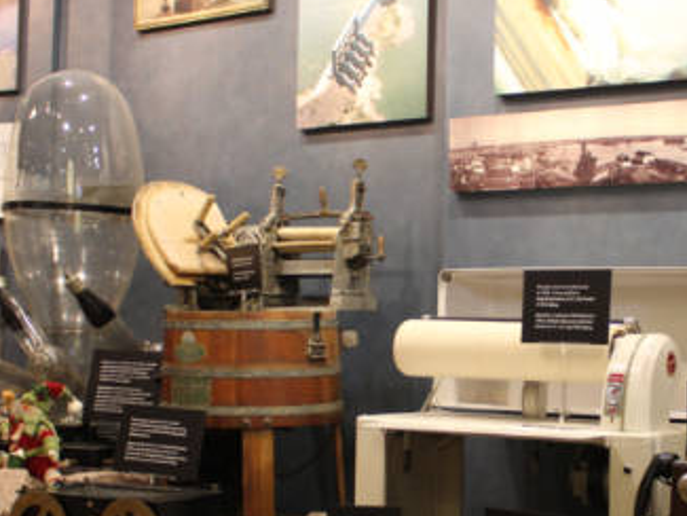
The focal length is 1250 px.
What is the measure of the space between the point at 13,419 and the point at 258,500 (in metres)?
0.92

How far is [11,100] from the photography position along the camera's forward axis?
7212mm

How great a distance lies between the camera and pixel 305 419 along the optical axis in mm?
4813

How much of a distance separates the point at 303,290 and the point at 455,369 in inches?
73.3

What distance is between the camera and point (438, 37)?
18.4 feet

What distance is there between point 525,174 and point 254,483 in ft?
5.25

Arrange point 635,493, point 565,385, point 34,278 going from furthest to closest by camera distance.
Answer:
point 34,278 > point 565,385 > point 635,493

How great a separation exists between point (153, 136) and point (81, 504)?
9.91 ft

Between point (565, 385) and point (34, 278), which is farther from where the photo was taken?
point (34, 278)

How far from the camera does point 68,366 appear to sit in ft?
19.3

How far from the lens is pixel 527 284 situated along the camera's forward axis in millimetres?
3810

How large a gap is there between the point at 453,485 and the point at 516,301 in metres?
0.80

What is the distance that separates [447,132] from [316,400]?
1.37 meters

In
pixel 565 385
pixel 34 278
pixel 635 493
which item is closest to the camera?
pixel 635 493

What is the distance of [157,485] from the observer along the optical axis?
14.6ft

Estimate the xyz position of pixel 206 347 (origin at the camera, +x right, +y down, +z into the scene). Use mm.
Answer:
(-503, 337, 4745)

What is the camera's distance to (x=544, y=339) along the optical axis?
149 inches

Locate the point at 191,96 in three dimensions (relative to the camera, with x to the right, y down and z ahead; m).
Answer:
(-0.75, -0.81, 6.53)

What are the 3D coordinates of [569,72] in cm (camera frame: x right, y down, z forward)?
(88, -72, 488)

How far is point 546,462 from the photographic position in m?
4.91

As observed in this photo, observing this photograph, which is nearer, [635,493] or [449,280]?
[635,493]

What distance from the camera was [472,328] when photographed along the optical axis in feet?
13.6

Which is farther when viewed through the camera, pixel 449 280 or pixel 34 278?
pixel 34 278
